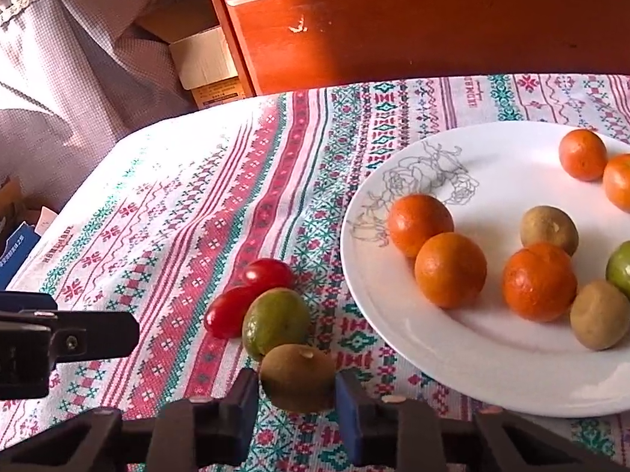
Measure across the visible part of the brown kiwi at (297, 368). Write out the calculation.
Physical size: about 2.3 cm
Edges: (297, 344), (297, 414)
Size in the image = 414 - 344 = 70 px
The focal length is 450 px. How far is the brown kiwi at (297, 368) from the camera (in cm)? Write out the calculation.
Distance = focal length * physical size / size in the image = 450 * 2.3 / 70 = 14.8 cm
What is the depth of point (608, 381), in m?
0.130
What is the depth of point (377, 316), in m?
0.180
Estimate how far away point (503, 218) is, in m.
0.213
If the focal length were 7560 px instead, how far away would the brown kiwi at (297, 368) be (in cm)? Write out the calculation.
Distance = focal length * physical size / size in the image = 7560 * 2.3 / 70 = 248.4 cm
